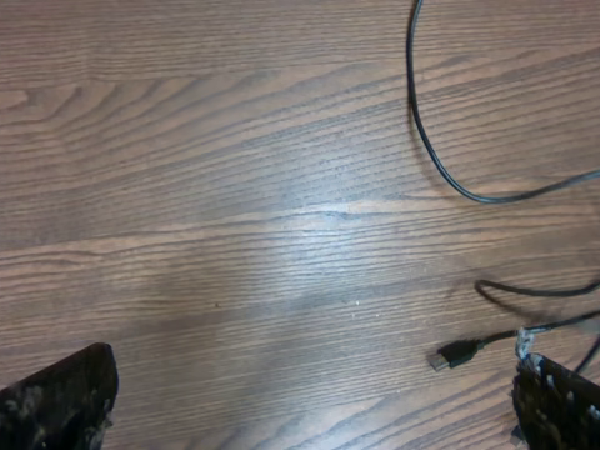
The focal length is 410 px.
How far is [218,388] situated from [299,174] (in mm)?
181

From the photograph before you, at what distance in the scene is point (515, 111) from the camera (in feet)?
1.19

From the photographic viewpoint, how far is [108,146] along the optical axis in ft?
1.07

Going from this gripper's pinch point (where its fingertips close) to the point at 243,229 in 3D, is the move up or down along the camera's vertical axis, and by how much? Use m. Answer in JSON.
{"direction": "up", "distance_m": 0.030}

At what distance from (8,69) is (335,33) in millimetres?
264

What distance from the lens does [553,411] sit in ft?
0.26

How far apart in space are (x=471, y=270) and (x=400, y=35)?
0.716 feet

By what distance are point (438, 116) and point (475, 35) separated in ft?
0.29

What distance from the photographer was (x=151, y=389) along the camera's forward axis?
12.32 inches

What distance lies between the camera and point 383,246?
1.113ft

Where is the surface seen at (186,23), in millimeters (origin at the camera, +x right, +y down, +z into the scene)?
(-94, -168, 343)

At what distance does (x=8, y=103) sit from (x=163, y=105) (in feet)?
0.38

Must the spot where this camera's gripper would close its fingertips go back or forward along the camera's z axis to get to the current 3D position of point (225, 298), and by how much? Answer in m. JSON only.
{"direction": "forward", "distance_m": 0.229}

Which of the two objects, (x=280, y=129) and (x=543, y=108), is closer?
(x=280, y=129)

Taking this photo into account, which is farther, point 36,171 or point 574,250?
point 574,250

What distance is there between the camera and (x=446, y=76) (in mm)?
359

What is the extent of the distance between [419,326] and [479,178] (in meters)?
0.14

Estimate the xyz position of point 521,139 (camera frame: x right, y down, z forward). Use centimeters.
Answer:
(20.4, -7.9, 36.0)

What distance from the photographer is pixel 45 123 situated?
1.066ft

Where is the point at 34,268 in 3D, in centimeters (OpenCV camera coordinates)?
(-19.9, 3.2, 31.4)

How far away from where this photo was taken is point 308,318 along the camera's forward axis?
32.8 centimetres

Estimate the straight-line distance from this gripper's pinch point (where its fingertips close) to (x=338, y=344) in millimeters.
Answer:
243

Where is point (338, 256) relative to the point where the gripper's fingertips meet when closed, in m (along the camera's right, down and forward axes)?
(0.027, -0.008, 0.240)

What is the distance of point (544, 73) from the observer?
0.37 meters
